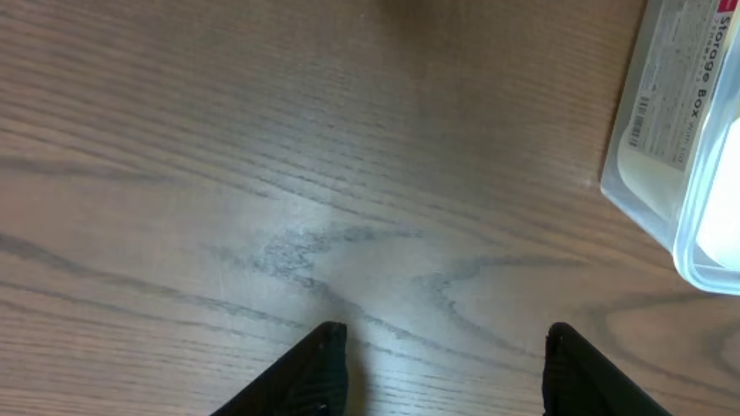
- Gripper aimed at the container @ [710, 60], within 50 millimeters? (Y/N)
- N
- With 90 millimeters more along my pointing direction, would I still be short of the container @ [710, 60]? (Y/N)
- Y
